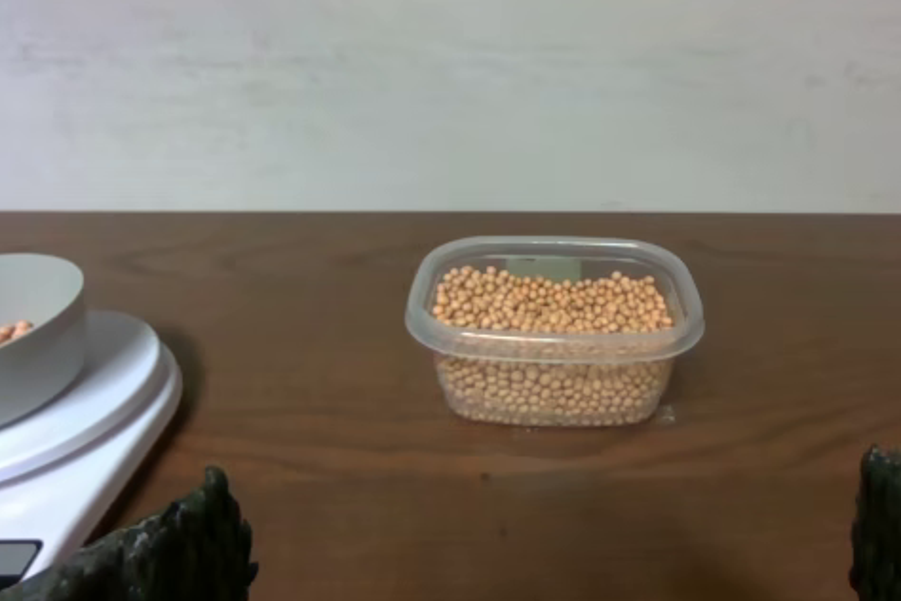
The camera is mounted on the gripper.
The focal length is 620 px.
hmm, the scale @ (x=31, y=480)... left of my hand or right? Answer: left
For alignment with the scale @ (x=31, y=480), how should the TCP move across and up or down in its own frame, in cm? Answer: 23.6 cm left and 12.0 cm down
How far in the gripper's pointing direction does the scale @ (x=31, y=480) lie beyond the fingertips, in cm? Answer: around 15.3 cm
